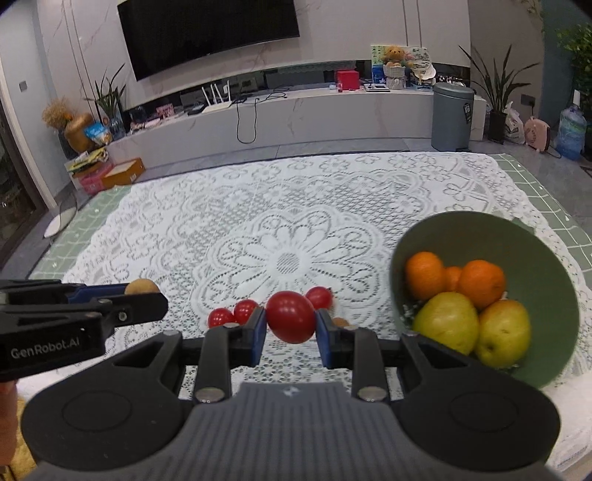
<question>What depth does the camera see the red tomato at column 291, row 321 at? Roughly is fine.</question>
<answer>About 0.14 metres.</answer>
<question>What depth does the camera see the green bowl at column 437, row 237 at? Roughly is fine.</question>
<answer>About 0.26 metres.</answer>
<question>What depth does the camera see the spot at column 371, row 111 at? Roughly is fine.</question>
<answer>About 1.50 metres.</answer>
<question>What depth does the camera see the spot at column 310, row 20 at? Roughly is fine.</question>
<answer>About 1.32 metres.</answer>
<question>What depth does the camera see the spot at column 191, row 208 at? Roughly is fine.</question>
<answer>About 0.50 metres.</answer>
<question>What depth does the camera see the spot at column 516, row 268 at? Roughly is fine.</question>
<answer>About 0.23 metres.</answer>
